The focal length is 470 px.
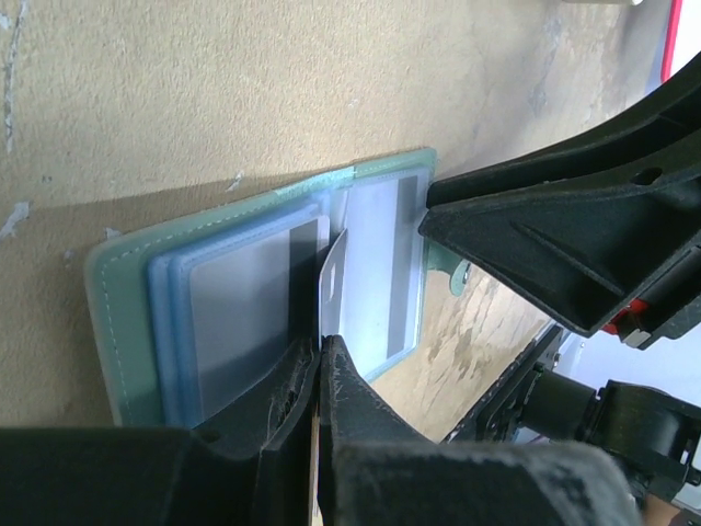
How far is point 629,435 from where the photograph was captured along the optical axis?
0.392 meters

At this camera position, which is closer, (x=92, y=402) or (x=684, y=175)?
(x=92, y=402)

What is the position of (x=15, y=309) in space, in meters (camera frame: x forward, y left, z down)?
(0.099, 0.071, 0.010)

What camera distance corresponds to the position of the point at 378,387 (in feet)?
0.810

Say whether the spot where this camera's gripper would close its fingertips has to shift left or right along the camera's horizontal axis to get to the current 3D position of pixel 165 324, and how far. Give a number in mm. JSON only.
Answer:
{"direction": "left", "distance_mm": 37}

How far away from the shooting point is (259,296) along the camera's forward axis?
14.1cm

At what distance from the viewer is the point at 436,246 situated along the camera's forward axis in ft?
0.755

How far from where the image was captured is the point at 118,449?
31 mm

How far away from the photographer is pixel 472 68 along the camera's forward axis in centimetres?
22.1

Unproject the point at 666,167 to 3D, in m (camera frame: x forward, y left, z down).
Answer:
(0.153, -0.103, -0.031)

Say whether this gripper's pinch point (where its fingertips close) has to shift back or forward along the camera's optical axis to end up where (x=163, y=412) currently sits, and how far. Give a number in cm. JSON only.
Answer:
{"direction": "back", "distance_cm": 2.6}

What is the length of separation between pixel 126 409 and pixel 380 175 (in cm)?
12.0

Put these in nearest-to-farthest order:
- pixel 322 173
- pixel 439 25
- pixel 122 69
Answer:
pixel 122 69 → pixel 322 173 → pixel 439 25

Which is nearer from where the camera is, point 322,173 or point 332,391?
point 332,391

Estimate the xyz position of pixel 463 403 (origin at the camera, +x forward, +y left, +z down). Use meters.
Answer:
(0.375, -0.090, 0.112)

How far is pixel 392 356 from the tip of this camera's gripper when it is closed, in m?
0.090

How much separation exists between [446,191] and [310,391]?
0.438ft

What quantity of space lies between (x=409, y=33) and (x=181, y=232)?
115 mm

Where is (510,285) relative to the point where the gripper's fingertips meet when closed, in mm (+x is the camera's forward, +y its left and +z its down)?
(46, -75, -17)

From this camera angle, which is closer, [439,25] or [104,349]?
[104,349]

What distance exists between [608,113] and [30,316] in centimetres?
49.6

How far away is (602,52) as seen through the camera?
374mm

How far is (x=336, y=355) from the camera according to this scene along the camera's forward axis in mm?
120

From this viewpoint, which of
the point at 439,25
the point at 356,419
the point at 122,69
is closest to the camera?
the point at 356,419

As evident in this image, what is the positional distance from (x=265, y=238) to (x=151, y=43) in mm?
57

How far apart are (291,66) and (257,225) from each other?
0.047 metres

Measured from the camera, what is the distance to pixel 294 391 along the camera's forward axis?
0.313 ft
